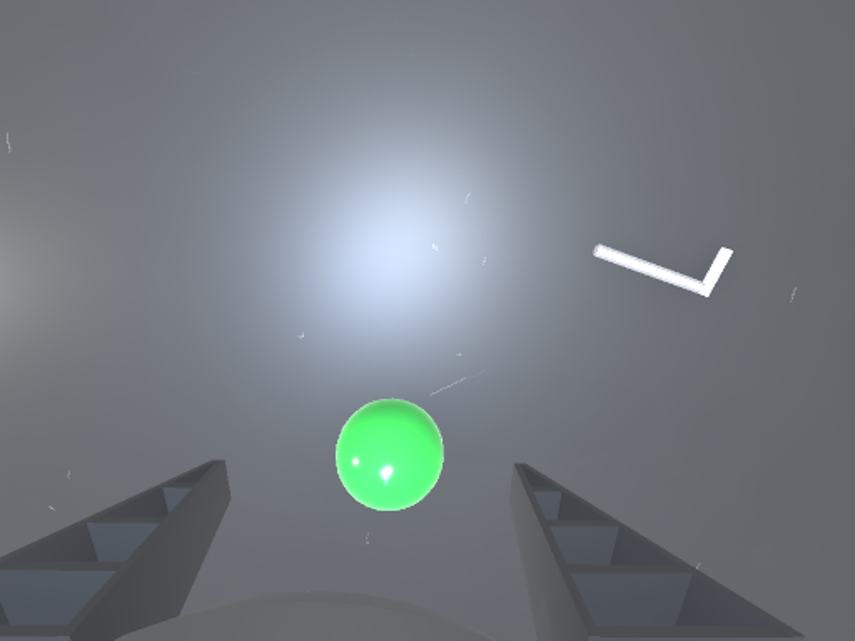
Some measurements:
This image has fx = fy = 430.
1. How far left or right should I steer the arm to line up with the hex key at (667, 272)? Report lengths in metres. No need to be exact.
My estimate is 0.12 m to the right.
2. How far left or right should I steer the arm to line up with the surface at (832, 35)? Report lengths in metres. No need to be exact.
My estimate is 0.16 m to the right.
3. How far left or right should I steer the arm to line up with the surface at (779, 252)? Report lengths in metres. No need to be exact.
My estimate is 0.16 m to the right.
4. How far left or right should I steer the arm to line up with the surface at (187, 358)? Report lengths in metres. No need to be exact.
My estimate is 0.09 m to the left.
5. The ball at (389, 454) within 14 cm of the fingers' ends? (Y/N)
Y
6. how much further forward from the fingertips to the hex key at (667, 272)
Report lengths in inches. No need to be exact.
Around 3 in to go.
